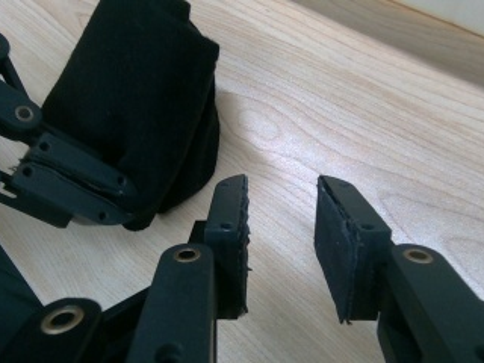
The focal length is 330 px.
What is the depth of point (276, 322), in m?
0.128
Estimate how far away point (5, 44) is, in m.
0.103
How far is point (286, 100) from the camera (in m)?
0.162
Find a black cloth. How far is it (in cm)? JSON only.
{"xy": [130, 100], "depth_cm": 11.8}
